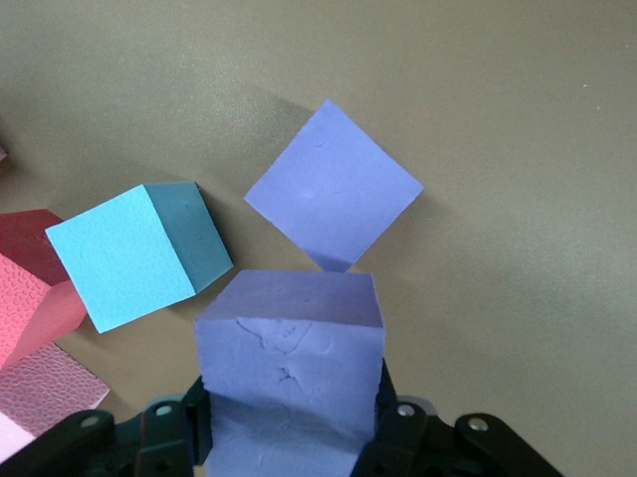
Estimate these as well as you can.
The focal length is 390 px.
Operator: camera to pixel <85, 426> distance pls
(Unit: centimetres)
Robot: 10.3 centimetres, roughly.
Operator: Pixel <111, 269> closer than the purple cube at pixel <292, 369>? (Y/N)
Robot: N
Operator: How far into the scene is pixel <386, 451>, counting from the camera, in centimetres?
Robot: That's 8.9 centimetres.
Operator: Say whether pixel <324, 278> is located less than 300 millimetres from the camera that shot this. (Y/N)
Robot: Y
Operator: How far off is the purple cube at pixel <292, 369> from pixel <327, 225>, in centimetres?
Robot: I'd say 7.7 centimetres.
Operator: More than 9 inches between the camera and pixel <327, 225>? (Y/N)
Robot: N
